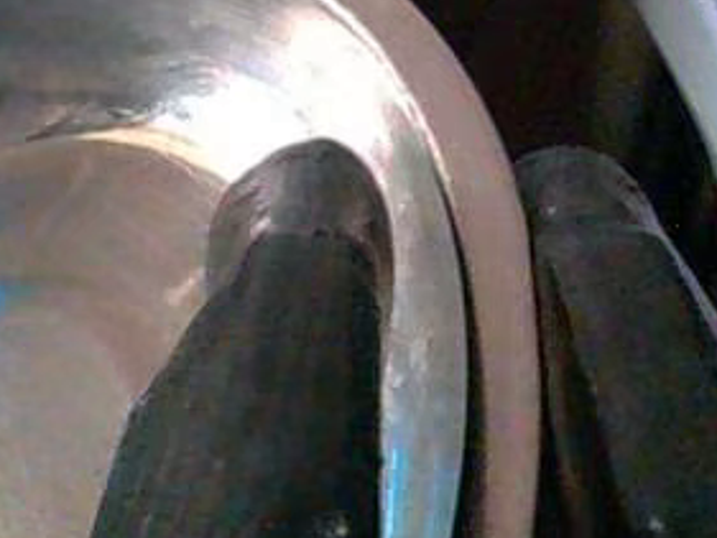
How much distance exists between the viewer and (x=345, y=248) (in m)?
0.077

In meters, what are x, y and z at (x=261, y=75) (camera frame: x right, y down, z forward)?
(-0.013, -0.027, 0.139)

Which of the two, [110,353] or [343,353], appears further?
[110,353]

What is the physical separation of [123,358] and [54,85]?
0.048m

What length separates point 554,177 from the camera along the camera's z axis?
9.3cm

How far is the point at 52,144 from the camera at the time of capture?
16.6 centimetres

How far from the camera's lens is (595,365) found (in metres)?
0.068

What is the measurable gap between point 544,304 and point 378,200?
0.69 inches

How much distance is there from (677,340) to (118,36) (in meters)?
0.109

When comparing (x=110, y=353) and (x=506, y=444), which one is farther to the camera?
(x=110, y=353)

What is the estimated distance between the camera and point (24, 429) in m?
0.144

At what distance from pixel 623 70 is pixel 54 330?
38.1 cm

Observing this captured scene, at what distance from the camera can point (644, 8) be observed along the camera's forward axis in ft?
1.352

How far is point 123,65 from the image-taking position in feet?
0.510

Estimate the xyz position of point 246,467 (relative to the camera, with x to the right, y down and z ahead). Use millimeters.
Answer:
(-7, 12, 64)

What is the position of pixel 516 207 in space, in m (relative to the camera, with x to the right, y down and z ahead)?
(0.014, -0.005, 0.090)

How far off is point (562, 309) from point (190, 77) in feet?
0.298

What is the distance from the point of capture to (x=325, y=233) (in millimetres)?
79

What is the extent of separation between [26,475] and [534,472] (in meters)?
0.084

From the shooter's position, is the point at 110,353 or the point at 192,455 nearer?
the point at 192,455

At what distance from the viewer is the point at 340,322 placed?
0.070m
